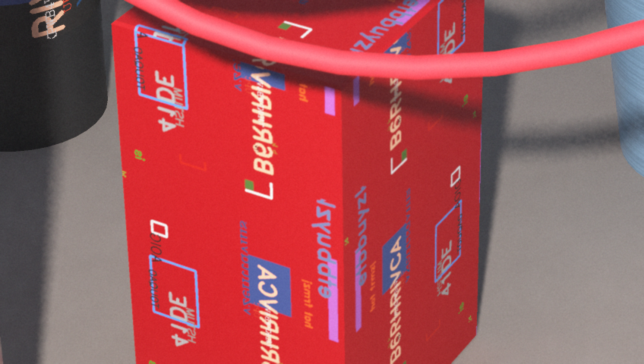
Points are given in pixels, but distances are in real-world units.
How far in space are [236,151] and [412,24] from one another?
0.055 meters

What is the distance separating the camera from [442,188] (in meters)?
0.672

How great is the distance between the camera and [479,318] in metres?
0.732

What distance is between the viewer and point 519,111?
82.8 centimetres

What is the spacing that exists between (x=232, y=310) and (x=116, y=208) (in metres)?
0.133

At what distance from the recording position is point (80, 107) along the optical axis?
81.6 cm

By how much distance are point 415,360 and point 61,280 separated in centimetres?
12.4

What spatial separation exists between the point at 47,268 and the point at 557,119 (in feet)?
0.597

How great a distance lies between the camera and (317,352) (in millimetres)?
651

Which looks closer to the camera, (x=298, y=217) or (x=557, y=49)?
(x=557, y=49)

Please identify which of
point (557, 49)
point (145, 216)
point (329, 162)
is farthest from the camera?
point (145, 216)

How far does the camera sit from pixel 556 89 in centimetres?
84.0

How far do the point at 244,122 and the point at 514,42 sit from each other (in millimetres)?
261

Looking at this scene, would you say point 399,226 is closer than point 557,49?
No

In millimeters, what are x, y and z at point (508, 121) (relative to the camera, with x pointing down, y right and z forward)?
(-20, 62, 823)

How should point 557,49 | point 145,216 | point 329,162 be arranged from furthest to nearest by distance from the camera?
point 145,216 → point 329,162 → point 557,49

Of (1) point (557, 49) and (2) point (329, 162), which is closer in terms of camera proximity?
(1) point (557, 49)

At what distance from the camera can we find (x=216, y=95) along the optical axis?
2.046 feet

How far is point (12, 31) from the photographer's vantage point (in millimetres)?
788

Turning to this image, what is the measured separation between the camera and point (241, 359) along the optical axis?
667mm

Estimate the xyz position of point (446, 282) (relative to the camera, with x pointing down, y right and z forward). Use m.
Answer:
(0.028, 0.035, 0.693)

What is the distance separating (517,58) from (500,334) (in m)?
0.216

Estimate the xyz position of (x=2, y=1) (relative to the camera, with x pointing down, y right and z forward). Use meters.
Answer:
(-0.057, -0.101, 0.781)
